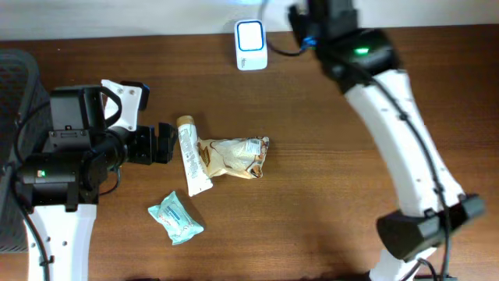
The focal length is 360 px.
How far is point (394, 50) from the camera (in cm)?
45.3
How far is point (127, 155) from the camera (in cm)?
54.4
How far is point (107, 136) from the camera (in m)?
0.516
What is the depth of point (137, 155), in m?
0.575
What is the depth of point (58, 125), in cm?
44.6
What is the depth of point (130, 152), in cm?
55.1
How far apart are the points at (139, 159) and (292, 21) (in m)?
0.343
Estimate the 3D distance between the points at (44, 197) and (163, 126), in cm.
22.3
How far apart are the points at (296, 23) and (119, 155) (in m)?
0.358
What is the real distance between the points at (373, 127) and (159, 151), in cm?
33.5
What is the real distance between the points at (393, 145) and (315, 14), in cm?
20.7
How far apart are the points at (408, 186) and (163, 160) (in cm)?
37.1
